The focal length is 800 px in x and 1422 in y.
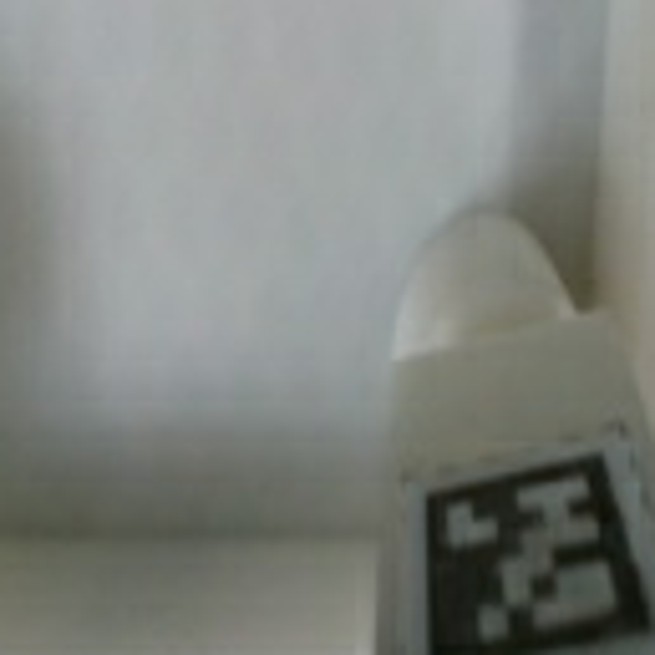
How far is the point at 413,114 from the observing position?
0.450 ft

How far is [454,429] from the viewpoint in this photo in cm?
9.6

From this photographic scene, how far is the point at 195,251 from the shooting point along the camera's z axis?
14.3 cm

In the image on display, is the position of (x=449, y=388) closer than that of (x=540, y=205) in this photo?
Yes

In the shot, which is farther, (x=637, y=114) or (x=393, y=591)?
(x=637, y=114)

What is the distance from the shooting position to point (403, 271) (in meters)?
0.142

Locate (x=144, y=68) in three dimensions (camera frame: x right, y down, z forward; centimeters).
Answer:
(-3.0, -2.4, 13.8)

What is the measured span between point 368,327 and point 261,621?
0.035m

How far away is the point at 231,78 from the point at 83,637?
0.057m

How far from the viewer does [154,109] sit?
0.456ft

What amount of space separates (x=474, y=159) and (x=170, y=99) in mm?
52

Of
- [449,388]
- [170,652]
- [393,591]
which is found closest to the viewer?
[393,591]

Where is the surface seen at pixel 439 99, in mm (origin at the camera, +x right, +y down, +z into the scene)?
(19, -22, 137)

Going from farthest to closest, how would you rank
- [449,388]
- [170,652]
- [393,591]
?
[170,652] > [449,388] > [393,591]

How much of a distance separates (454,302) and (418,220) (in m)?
0.024

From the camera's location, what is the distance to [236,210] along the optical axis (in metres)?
0.141

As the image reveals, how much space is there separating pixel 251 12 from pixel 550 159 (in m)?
0.053

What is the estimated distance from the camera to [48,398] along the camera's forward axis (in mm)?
148

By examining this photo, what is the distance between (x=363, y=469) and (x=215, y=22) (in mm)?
51

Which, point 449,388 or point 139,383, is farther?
point 139,383

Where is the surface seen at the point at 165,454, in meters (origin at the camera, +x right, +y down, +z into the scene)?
(-0.029, 0.013, 0.149)

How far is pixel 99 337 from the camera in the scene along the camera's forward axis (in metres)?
0.146

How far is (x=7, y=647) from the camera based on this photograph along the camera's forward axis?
13.3 cm
